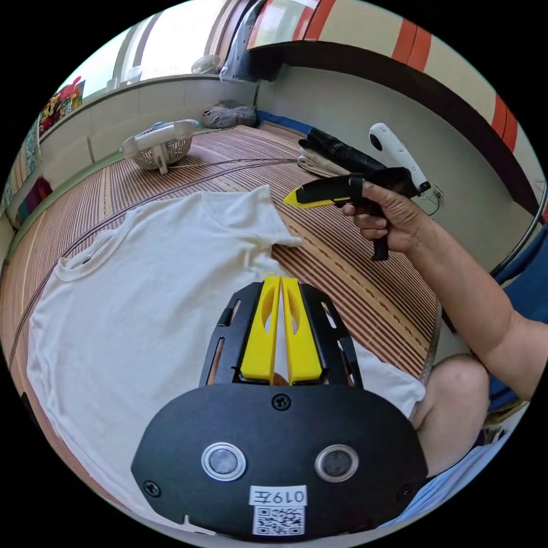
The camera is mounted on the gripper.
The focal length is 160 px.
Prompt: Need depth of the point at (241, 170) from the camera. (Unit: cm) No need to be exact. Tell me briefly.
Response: The depth is 51 centimetres.

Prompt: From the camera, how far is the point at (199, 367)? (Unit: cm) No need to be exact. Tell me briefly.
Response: I'd say 20 centimetres.

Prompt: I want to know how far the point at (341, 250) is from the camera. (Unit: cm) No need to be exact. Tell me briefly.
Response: Roughly 38 centimetres from the viewpoint.

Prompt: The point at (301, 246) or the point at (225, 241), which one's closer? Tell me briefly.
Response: The point at (225, 241), by the look of it.

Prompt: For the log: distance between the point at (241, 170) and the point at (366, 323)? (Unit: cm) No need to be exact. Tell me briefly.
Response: Around 62 centimetres, point to point.

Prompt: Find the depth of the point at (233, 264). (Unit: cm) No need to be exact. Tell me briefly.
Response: 29 centimetres or so.

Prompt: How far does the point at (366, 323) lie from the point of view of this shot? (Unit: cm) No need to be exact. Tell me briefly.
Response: Roughly 29 centimetres from the viewpoint.

